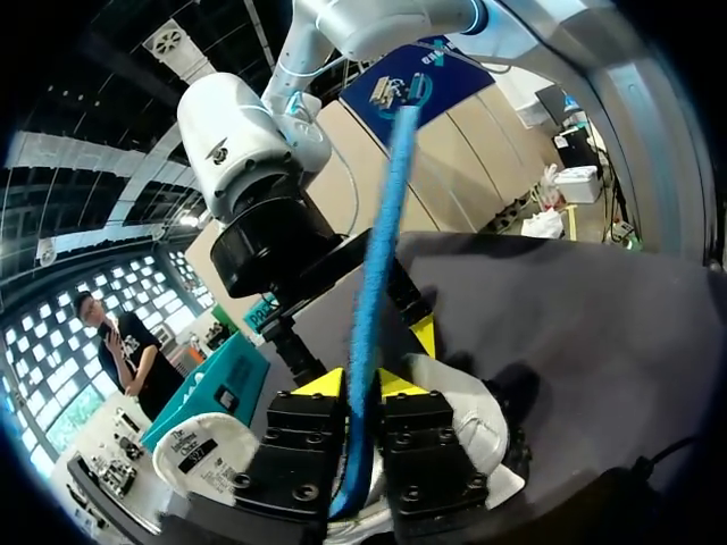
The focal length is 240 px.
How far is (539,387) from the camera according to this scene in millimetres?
145

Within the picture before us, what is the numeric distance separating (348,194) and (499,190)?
155.8 cm

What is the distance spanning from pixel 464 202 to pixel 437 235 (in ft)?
5.77

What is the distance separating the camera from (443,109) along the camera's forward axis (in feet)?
4.42

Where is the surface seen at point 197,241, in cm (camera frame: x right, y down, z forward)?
(-176.5, -39.9, 212.4)

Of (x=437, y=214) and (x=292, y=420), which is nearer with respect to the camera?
(x=292, y=420)

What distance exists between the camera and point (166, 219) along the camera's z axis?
529.6 centimetres

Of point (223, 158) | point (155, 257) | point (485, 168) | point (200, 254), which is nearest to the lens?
point (223, 158)

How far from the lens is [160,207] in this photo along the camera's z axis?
191.28 inches

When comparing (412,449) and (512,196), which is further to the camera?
(512,196)

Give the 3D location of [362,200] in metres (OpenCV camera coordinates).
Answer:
(0.014, -0.677, 2.010)

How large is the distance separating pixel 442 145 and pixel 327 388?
2350 mm

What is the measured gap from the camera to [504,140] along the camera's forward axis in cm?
188.9

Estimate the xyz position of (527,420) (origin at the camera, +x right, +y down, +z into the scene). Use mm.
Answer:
(130, 112, 129)

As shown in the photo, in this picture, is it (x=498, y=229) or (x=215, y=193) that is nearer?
(x=215, y=193)

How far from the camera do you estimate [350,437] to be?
0.272 feet

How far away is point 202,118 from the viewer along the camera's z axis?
155mm

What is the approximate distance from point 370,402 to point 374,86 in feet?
6.54

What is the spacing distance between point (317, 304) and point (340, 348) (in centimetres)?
44.4

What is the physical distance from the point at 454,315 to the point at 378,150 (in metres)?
1.94

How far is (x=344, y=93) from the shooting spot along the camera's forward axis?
1.49m

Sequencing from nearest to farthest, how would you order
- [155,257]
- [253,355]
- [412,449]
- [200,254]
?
[412,449], [253,355], [200,254], [155,257]

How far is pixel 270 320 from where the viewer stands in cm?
19.4
